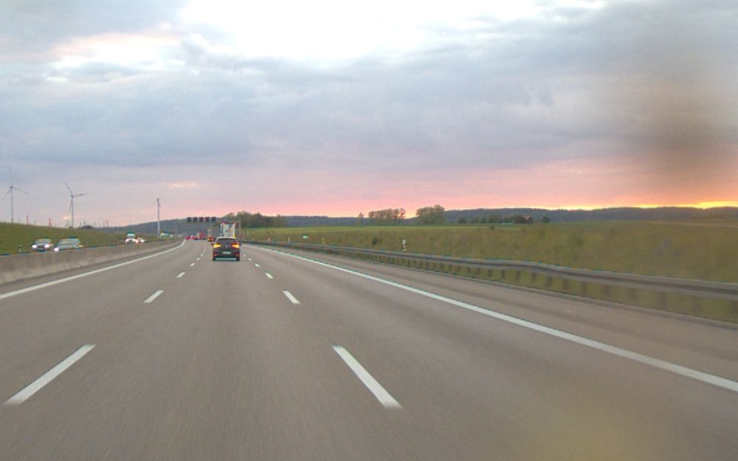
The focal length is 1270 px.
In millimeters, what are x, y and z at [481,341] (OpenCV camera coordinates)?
(1694, 1614, 19557)

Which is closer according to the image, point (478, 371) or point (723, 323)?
point (478, 371)

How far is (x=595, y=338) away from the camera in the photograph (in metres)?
20.3

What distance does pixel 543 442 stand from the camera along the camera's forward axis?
9.91 m

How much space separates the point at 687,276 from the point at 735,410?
18.8 metres

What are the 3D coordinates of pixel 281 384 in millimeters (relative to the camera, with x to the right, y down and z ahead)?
(-950, 1576, 13684)

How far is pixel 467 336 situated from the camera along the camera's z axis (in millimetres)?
20453

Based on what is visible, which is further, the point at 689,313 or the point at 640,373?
the point at 689,313

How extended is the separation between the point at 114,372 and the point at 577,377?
17.4 feet

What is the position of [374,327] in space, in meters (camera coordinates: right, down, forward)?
(0.09, 1.62, 22.37)

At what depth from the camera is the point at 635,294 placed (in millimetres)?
29738

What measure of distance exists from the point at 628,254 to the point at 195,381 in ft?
89.6

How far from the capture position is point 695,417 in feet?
37.6

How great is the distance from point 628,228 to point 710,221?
1057cm

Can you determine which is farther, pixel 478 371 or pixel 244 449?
pixel 478 371

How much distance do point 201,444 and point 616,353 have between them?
944 centimetres

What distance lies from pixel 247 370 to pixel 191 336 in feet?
16.9

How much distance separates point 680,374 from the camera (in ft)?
49.3

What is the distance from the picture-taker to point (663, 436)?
10.3m

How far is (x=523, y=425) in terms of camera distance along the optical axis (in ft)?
35.5

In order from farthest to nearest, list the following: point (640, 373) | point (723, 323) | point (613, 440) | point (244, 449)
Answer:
1. point (723, 323)
2. point (640, 373)
3. point (613, 440)
4. point (244, 449)

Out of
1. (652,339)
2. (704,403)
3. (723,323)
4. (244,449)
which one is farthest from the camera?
(723,323)

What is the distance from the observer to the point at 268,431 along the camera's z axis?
10250 mm
